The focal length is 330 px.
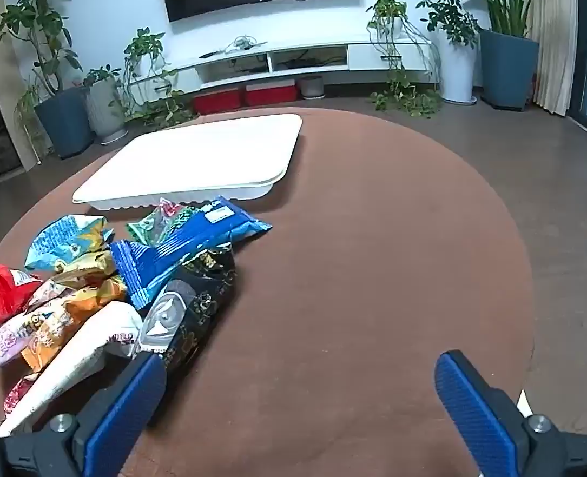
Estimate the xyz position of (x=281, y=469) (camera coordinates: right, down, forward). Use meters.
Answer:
(-0.007, 0.115, 0.137)

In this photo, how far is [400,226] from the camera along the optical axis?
0.27m

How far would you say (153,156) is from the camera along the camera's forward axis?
43.4cm

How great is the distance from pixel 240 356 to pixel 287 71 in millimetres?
2249

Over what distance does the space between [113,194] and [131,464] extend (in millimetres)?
297

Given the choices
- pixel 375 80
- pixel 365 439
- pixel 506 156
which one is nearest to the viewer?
pixel 365 439

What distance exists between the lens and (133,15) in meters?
1.78

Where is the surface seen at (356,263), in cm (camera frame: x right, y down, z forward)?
(4.7, 1.9, 24.6)

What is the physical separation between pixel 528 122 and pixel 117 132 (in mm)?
3240

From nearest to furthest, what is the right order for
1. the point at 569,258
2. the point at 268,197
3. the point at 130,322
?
the point at 130,322, the point at 268,197, the point at 569,258

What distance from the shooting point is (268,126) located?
17.47 inches

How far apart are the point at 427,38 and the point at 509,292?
2805 millimetres

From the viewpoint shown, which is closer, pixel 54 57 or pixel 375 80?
pixel 54 57

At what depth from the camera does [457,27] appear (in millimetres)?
2055

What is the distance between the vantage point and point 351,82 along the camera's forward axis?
242.6 centimetres

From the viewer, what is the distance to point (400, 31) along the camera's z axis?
2126 mm

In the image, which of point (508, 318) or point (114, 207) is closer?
point (508, 318)

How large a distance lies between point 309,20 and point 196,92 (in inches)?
38.73

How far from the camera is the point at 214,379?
184 mm

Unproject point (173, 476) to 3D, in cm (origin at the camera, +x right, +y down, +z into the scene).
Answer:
(-6.5, 12.6, 13.6)

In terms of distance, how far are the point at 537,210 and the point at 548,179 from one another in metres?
0.41

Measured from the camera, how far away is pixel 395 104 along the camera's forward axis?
2319 millimetres
